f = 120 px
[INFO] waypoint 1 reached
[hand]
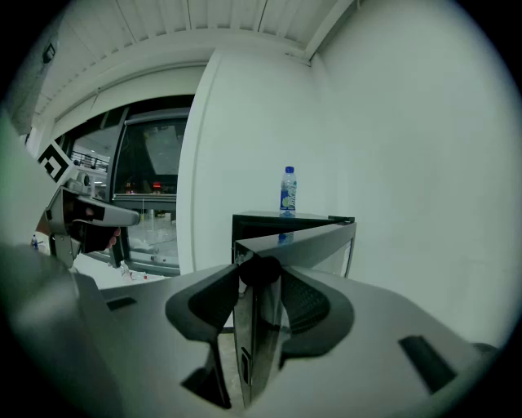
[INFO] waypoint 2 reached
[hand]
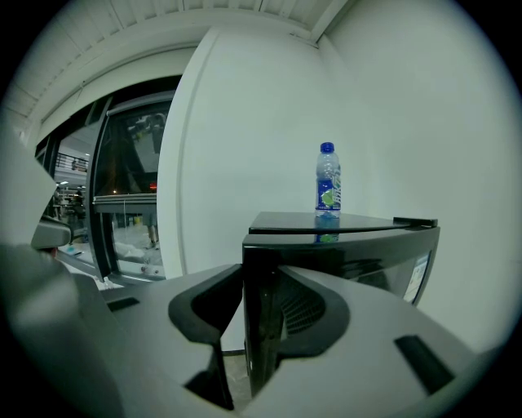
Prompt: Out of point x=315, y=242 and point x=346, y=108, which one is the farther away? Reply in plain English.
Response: point x=346, y=108

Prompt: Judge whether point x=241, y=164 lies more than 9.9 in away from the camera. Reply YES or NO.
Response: YES

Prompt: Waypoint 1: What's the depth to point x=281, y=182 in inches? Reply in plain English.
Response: Roughly 21.1 in from the viewpoint.

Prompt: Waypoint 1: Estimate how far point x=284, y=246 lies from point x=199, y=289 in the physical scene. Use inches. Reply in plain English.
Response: Estimated: 3.0 in.

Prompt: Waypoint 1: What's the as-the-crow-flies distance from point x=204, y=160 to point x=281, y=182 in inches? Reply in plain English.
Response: Best guess: 19.6 in.

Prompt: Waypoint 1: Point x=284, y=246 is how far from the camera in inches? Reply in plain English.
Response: 4.3 in.

